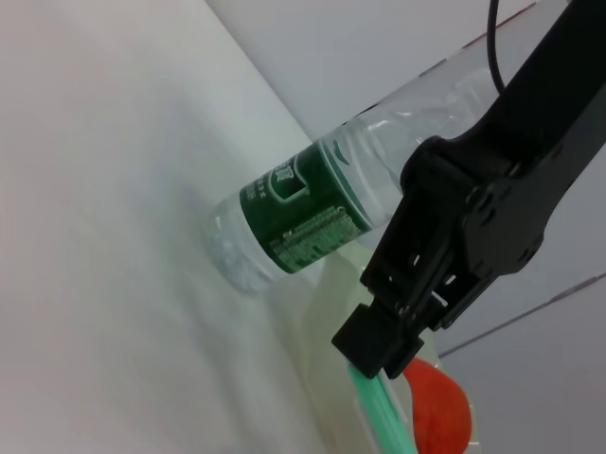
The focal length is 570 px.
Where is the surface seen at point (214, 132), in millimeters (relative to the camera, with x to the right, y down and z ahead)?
(-74, -74, 446)

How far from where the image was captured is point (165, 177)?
31.8 cm

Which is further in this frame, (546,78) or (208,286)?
(208,286)

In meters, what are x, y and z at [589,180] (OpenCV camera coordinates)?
(0.299, -0.052, 0.619)

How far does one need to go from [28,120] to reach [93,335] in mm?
94

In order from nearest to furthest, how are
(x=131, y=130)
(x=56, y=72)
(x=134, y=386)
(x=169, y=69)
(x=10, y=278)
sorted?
(x=10, y=278) → (x=134, y=386) → (x=56, y=72) → (x=131, y=130) → (x=169, y=69)

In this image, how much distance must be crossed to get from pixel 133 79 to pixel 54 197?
0.157 metres

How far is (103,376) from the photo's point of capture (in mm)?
190

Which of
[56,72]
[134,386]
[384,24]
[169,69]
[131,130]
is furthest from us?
[384,24]

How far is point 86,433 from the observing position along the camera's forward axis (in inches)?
6.71

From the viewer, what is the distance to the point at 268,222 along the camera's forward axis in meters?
0.305

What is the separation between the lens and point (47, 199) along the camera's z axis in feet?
0.700

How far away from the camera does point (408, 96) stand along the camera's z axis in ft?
2.745

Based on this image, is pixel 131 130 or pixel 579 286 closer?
pixel 131 130

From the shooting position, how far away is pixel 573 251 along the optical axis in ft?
1.923

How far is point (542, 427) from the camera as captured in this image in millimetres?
512

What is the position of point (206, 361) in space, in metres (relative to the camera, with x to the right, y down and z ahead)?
(-0.045, 0.059, 0.253)

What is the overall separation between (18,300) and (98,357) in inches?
1.29

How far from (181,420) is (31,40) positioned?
18.6cm

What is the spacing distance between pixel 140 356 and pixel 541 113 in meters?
0.161

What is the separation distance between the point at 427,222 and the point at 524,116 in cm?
4.5

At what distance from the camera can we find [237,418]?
0.251 meters

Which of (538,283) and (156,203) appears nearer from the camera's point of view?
(156,203)
